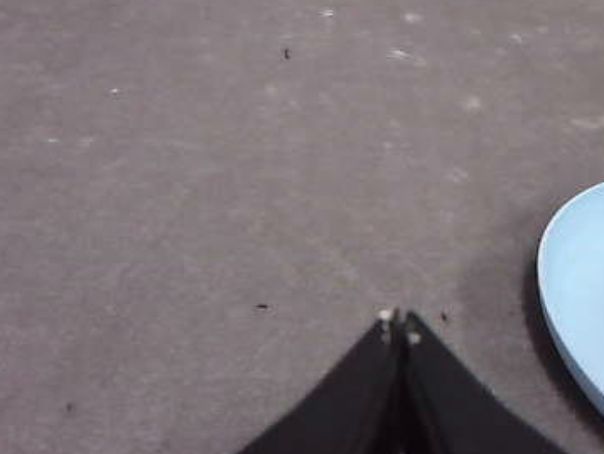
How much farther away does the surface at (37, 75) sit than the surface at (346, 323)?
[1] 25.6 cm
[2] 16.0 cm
2
